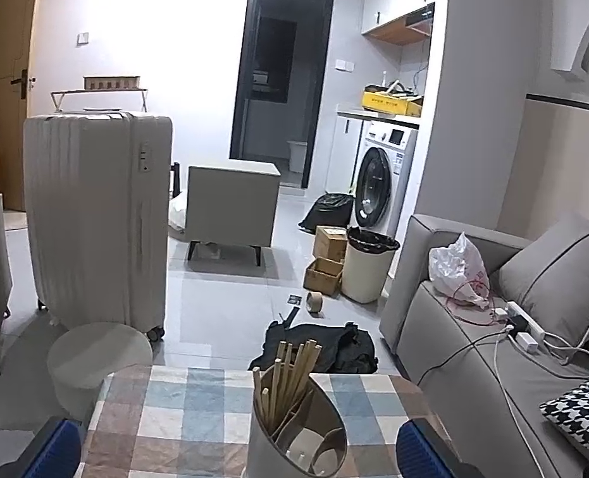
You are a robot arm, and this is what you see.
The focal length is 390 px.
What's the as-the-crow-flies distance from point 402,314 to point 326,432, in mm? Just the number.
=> 946
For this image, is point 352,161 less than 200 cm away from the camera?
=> No
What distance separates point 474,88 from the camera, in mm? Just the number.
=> 1578
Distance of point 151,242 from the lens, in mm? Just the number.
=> 1035
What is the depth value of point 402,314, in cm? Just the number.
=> 129.2
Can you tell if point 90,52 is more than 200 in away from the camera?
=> No
